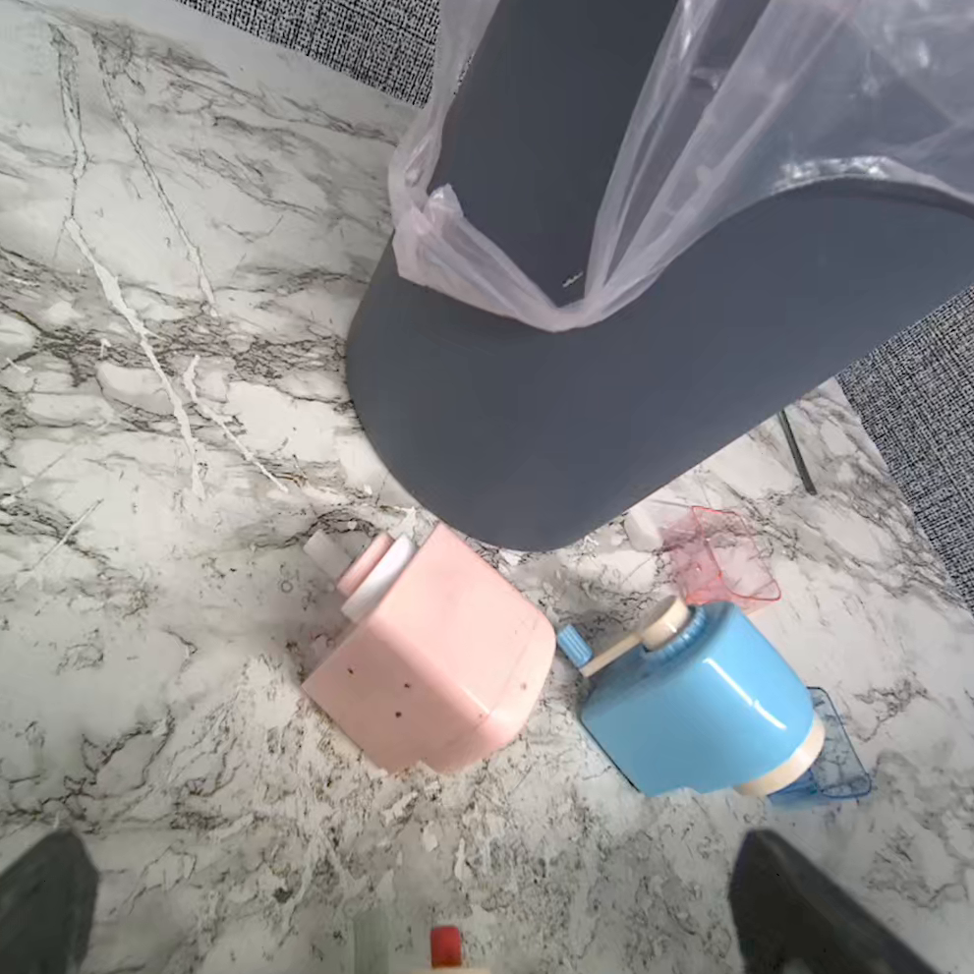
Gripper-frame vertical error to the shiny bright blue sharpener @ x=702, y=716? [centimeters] It's 11.5 cm down in the gripper's frame.
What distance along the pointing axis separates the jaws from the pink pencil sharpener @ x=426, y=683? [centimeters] About 10.0 cm, forward only.
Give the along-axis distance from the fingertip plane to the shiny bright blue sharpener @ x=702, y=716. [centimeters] Around 14.3 cm to go.
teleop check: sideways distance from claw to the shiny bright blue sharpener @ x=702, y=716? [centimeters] Approximately 12.7 cm to the right.
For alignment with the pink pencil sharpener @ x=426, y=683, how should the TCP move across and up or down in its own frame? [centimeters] Shift 0.9 cm to the right and 5.9 cm down.
